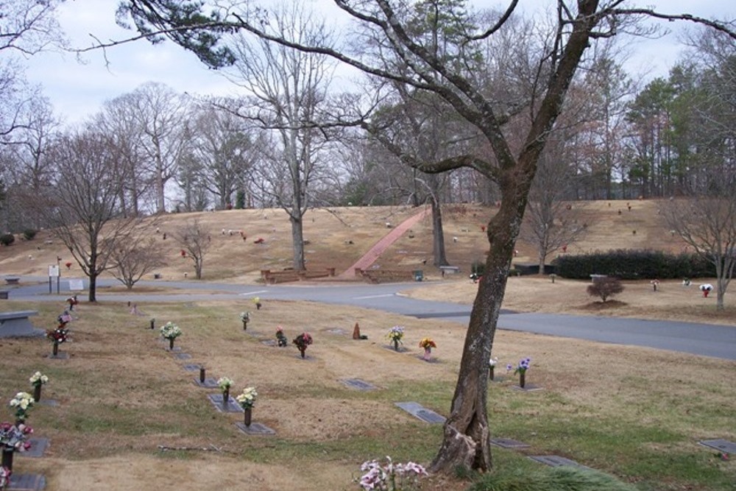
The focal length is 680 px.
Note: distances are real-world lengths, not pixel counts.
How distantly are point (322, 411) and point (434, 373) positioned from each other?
12.2ft

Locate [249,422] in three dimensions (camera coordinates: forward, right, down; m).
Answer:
(8.28, -1.45, 2.16)

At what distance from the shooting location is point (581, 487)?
10.8 ft

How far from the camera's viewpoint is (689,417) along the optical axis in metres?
9.12

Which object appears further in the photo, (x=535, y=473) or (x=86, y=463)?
(x=86, y=463)

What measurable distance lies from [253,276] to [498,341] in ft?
94.2

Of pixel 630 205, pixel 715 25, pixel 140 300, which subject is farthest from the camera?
pixel 630 205

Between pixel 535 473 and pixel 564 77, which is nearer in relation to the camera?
pixel 535 473

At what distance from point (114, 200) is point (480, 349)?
64.5 feet

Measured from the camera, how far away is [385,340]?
1677cm

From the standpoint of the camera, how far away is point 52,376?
9.97m

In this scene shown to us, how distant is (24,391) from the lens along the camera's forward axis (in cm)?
873

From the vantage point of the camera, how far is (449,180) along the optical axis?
1732 inches

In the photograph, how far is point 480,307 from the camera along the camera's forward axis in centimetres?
593

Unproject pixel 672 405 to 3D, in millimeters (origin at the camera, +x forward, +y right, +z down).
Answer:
(9914, 4442, 2331)

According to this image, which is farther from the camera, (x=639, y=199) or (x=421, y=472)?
(x=639, y=199)

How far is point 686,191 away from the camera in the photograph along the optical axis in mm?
25578

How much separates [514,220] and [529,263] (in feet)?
111

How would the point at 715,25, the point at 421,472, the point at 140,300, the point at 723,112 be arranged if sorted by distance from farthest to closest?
the point at 140,300
the point at 723,112
the point at 715,25
the point at 421,472

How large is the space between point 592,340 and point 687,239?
863 centimetres

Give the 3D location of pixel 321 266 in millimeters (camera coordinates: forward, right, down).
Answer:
(46156, -3176, 1400)

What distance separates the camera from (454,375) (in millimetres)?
12406

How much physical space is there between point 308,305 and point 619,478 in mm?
19500
